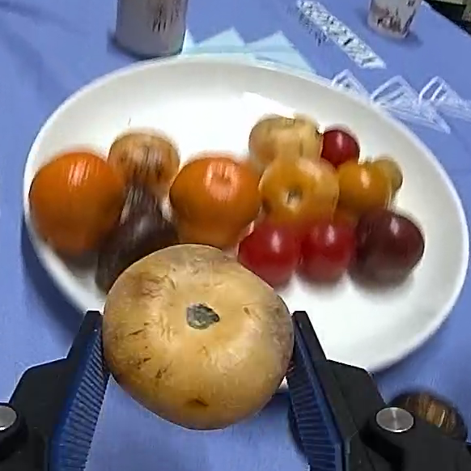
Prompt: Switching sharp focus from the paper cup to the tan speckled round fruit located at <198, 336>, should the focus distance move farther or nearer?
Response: Nearer.

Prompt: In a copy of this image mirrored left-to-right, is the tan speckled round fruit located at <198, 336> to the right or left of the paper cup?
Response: Right.

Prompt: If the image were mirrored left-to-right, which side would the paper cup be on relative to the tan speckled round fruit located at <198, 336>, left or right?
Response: Left.

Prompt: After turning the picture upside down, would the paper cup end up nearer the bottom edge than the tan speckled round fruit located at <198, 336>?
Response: Yes.

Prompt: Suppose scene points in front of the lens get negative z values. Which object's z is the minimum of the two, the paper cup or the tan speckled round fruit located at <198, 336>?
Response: The paper cup.

